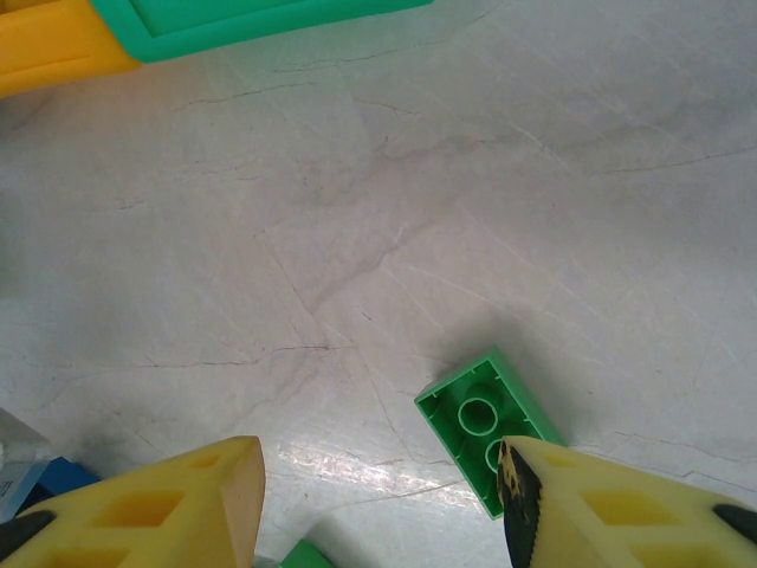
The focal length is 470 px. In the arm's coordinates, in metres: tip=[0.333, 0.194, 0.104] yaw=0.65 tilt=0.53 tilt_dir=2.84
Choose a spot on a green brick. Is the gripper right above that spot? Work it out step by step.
Green brick: pixel (491, 427)
Spot straight below the gripper: (447, 379)
Offset right in the picture: about 0.014 m
Offset up in the picture: about -0.014 m
Picture right, in the arm's axes = (cos(yaw), sin(yaw)) = (cos(0.65), sin(0.65)) = (0.796, 0.605)
Picture up, in the arm's axes = (-sin(yaw), cos(yaw)) = (-0.605, 0.796)
Move = offset right * picture right + offset up * picture up = 0.014 * (0.796, 0.605) + (-0.014) * (-0.605, 0.796) = (0.020, -0.003) m
Target = tip + move = (0.333, 0.194) + (0.020, -0.003) = (0.353, 0.191) m
Length of the move = sqrt(0.020^2 + (-0.003)^2) = 0.02022 m
Lined up (within 0.02 m)? 0.02022 >= 0.02, so no
